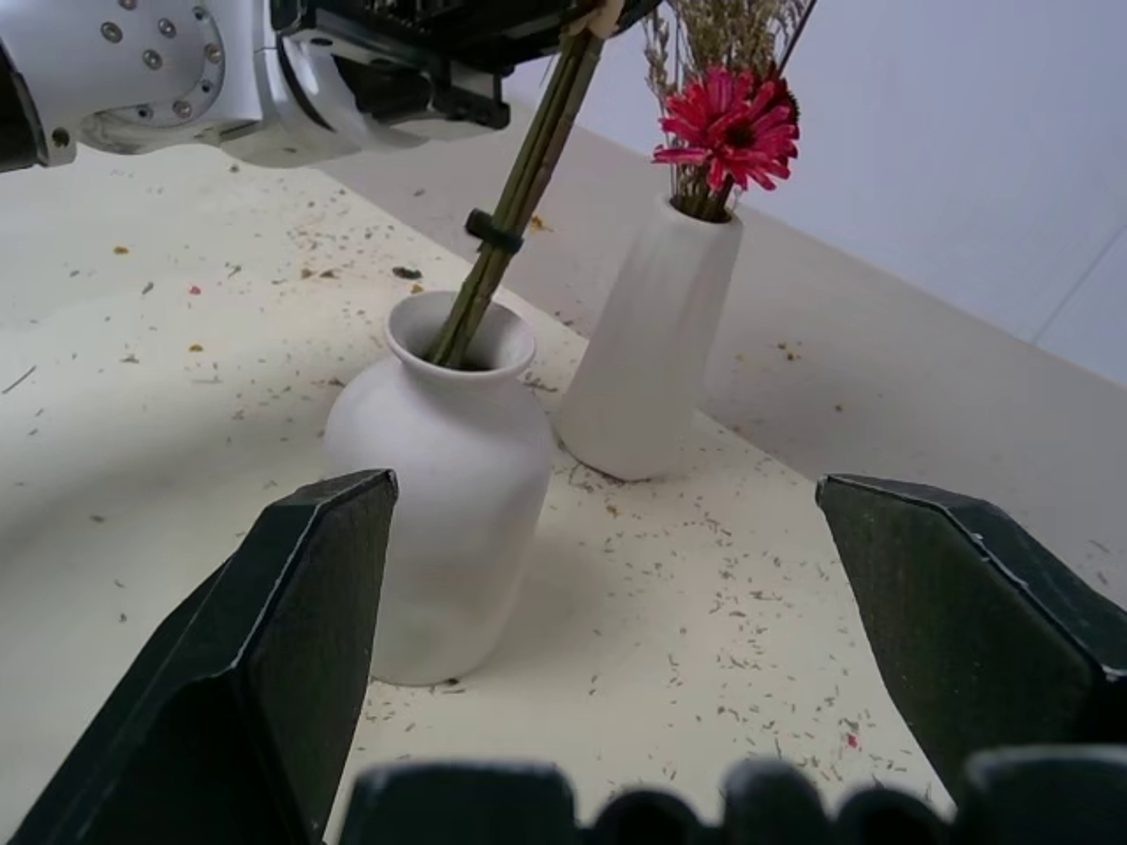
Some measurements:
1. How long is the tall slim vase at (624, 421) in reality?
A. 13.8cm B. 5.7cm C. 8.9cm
A. 13.8cm
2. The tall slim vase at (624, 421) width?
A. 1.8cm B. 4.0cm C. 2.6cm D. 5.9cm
D. 5.9cm
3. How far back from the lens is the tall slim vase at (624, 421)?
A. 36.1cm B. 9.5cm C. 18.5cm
A. 36.1cm
